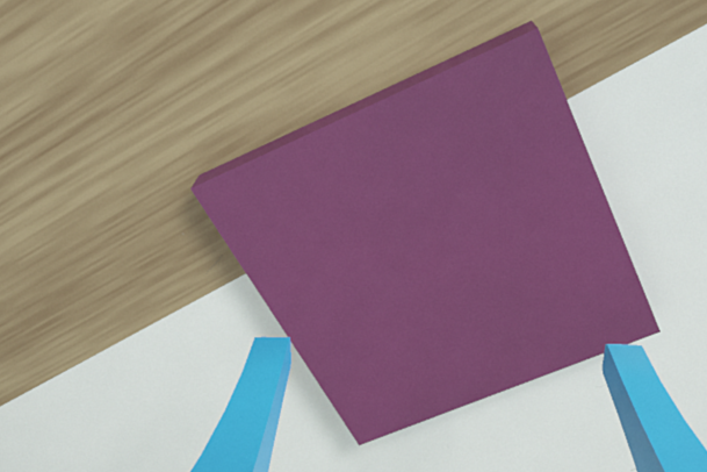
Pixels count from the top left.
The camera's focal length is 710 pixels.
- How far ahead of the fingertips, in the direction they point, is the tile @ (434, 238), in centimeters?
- 4.5 cm
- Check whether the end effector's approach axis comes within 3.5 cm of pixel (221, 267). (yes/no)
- no
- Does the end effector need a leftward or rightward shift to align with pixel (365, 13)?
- left
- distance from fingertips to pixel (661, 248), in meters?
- 0.083 m
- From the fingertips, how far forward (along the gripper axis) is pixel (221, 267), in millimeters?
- 53 mm
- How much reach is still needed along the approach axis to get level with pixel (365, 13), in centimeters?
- 5.4 cm
